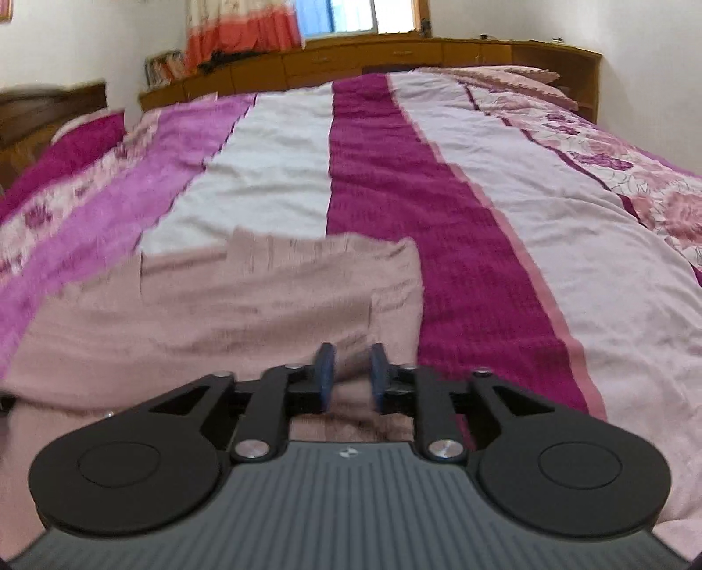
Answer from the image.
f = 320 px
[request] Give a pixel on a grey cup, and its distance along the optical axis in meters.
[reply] I can't tell, because I don't see any grey cup.
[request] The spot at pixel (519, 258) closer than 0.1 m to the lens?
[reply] no
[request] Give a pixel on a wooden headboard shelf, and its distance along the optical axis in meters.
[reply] (395, 57), 1.893 m
